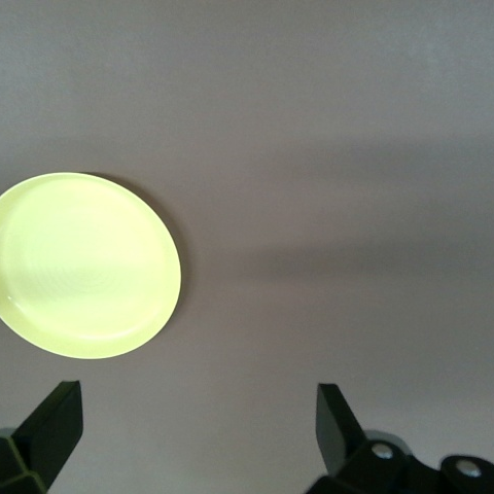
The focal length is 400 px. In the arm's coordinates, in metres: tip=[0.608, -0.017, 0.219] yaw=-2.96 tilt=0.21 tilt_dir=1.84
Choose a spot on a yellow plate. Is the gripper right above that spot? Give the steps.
Yellow plate: at (77, 259)
Going straight down, the gripper lands at: (211, 237)
Offset right in the image ≈ -0.128 m
Offset up in the image ≈ -0.019 m
Image right, in the arm's axes = (cos(yaw), sin(yaw)) = (cos(-2.96), sin(-2.96)) = (-0.984, -0.181)
Image up, in the arm's axes = (-sin(yaw), cos(yaw)) = (0.181, -0.984)
Move = offset right × image right + offset up × image up = -0.128 × (-0.984, -0.181) + (-0.019) × (0.181, -0.984) = (0.123, 0.042) m
New position = tip + move = (0.608, -0.017) + (0.123, 0.042) = (0.731, 0.025) m
Distance to move = √(0.123² + 0.042²) = 0.130 m
Lined up (within 0.02 m)? 0.130 ≥ 0.02, so no
